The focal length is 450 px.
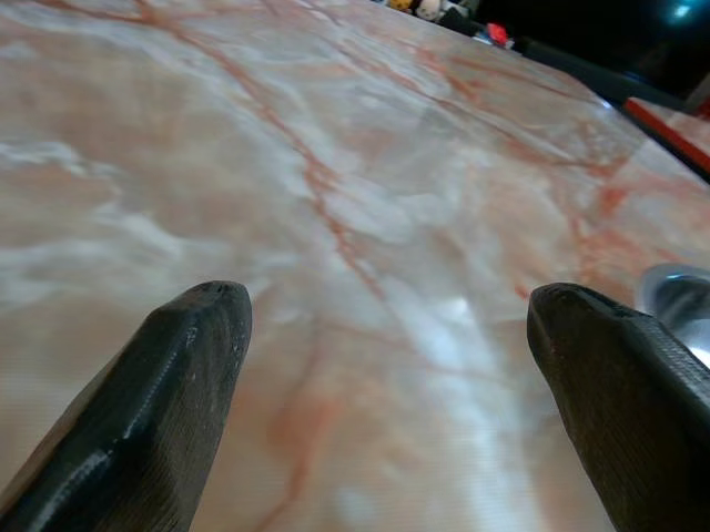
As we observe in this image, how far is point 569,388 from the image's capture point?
0.278 ft

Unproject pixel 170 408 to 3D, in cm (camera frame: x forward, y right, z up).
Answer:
(6.0, -2.6, -1.9)

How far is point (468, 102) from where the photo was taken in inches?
19.35

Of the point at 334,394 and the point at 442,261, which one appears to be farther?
the point at 442,261

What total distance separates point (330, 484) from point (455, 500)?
4.5 centimetres

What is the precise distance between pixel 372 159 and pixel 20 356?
9.19 inches

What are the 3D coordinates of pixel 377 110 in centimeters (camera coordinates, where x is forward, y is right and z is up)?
(38.3, 1.4, 13.1)

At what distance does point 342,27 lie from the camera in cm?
52.9

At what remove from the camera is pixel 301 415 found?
0.159m

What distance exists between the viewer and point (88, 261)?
0.174m

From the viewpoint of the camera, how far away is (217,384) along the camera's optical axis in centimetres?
8.0

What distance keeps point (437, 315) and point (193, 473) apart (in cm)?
16.5

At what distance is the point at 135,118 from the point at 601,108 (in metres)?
0.722

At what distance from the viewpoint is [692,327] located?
0.808 feet

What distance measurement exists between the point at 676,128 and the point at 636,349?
3.240 feet

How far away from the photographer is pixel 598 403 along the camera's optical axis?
7.5 centimetres

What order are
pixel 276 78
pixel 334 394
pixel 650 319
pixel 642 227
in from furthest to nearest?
1. pixel 642 227
2. pixel 276 78
3. pixel 334 394
4. pixel 650 319

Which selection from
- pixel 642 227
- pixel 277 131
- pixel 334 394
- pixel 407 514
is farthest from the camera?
pixel 642 227

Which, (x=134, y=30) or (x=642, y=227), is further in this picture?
(x=642, y=227)

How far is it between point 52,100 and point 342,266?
7.06 inches

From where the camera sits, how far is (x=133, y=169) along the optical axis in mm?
221

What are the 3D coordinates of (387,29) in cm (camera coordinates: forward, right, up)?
(59.7, 3.5, 31.2)

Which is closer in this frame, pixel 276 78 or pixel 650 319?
pixel 650 319
